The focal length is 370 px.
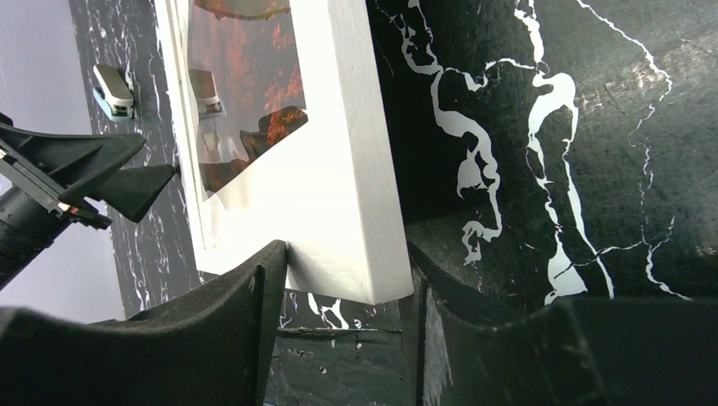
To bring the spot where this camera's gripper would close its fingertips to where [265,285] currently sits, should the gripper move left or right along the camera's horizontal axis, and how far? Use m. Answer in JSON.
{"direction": "left", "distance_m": 0.021}

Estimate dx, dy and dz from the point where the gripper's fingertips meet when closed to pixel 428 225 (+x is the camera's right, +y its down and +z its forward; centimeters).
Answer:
(4.6, -0.7, 5.1)

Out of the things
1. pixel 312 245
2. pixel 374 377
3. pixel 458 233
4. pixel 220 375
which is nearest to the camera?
pixel 220 375

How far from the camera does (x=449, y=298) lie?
8.6cm

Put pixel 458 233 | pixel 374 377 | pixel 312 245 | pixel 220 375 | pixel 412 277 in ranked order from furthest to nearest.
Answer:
pixel 374 377 > pixel 458 233 > pixel 312 245 > pixel 412 277 > pixel 220 375

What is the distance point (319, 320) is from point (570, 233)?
0.19 metres

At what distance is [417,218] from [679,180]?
0.11 m

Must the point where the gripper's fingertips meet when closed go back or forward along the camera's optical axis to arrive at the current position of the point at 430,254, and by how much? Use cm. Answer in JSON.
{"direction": "forward", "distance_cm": 5.3}

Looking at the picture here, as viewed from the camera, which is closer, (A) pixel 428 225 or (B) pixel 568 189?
(B) pixel 568 189

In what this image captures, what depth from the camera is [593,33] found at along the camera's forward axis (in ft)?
0.46

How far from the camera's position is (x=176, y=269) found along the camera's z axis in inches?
18.40

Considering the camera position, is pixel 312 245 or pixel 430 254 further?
pixel 430 254

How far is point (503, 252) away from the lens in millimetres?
174

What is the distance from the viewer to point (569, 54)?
0.482 ft

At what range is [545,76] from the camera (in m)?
0.15

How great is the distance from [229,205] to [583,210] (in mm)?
216

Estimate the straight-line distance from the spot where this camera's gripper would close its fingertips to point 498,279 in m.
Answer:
0.08

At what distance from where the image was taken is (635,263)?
139 mm

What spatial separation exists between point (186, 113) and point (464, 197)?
247 mm

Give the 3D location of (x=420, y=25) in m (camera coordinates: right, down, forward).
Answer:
(0.032, -0.095, 0.192)

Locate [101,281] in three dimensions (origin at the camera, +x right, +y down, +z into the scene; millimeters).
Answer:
(-477, 137, 670)

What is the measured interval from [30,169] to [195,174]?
134 mm

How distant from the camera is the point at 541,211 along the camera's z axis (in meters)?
0.16

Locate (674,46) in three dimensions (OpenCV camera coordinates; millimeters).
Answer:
(109, -55, 125)

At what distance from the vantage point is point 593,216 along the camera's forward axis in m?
0.15

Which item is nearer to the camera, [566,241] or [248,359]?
[248,359]

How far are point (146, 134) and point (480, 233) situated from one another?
483mm
